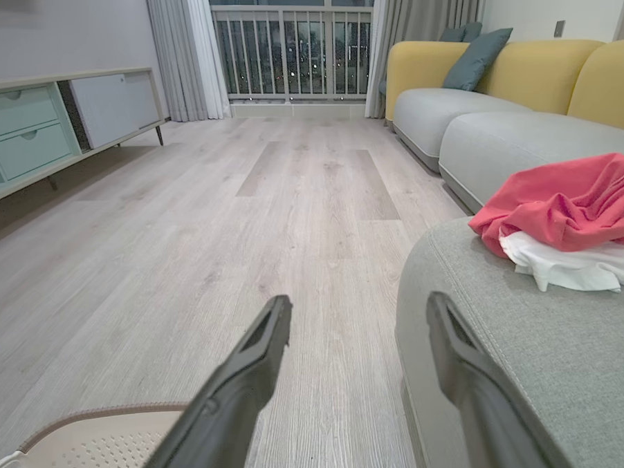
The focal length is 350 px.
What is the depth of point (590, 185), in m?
0.362
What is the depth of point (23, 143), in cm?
133.8
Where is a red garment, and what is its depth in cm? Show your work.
Position in the image: (579, 202)
Edges: (563, 162), (572, 251)
Apparent size = sqrt((572 - 563)^2 + (251 - 162)^2) = 89 px
Real size ≈ 9.9 cm
Depth = focal length * real size / apparent size = 350 * 9.9 / 89 = 38.9 cm
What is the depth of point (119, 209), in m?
1.542
